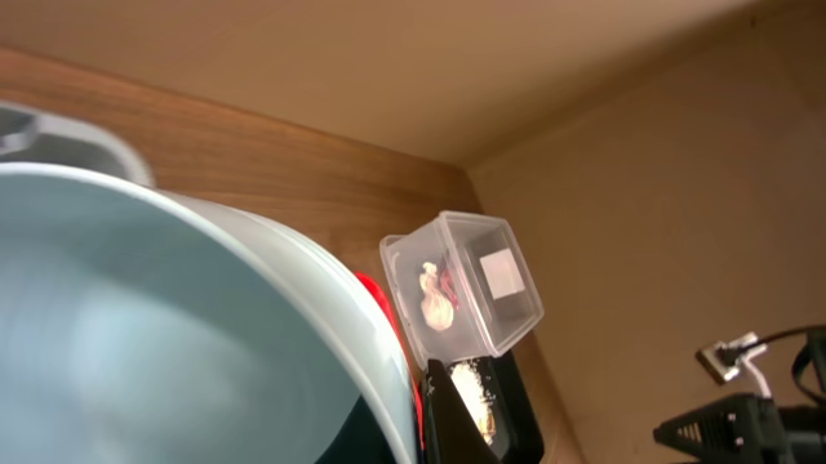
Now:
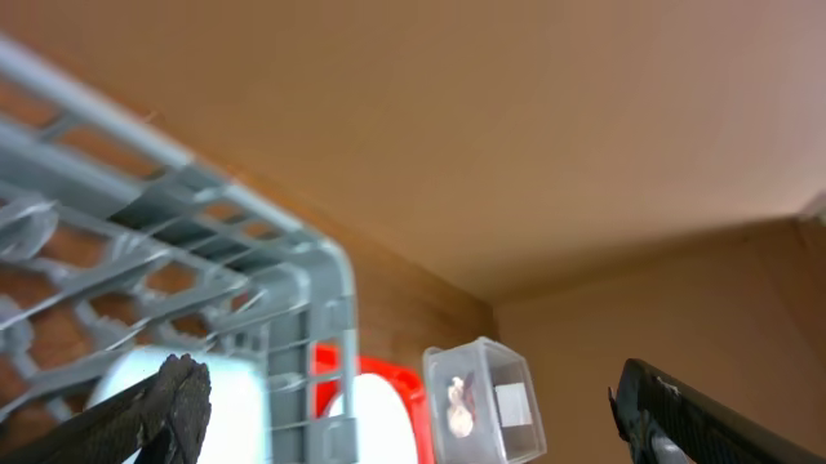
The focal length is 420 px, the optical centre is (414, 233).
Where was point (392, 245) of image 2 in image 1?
[307, 118]
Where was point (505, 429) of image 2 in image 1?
[497, 302]
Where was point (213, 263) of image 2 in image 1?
out of view
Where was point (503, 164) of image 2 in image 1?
out of view
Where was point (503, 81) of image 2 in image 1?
out of view
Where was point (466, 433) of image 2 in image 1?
[448, 323]
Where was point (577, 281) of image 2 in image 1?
[556, 120]
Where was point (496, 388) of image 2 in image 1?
[480, 260]
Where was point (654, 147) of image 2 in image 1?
out of view
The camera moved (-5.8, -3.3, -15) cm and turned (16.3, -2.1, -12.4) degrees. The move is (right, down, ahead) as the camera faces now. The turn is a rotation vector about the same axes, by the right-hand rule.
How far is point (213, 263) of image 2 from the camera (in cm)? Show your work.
Same point in image 1: out of view, so can't triangulate
Depth ~ 32.7 cm
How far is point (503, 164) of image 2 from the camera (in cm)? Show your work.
Same point in image 1: out of view, so can't triangulate
Depth ~ 51.2 cm
